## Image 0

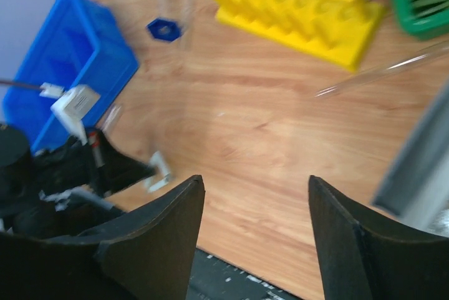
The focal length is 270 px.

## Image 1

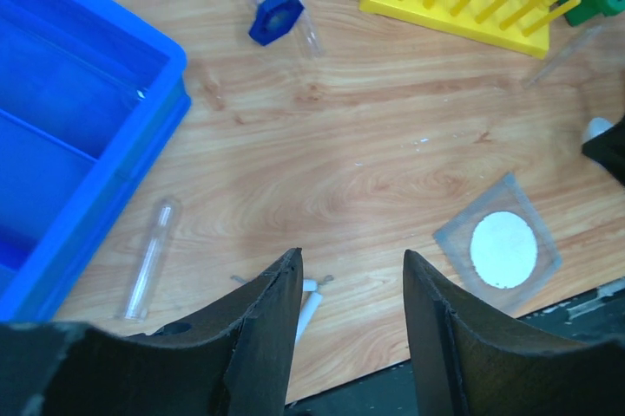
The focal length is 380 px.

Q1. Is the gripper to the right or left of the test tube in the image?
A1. right

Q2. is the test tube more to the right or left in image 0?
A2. right

